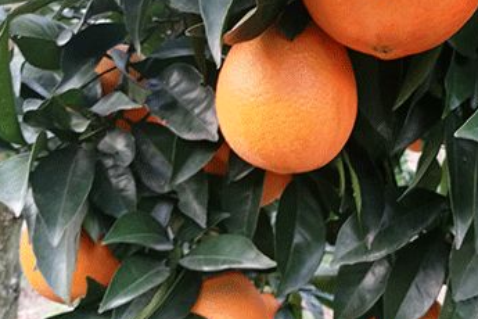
Prompt: what is distance of the small orange in shade at (287, 100) to the camera
Reply in plain English.
Response: It's 0.525 m away.

Prompt: Before the grasp: does the small orange in shade at (287, 100) fit within a 0.03 m grip aperture? Reply YES or NO.
Response: NO

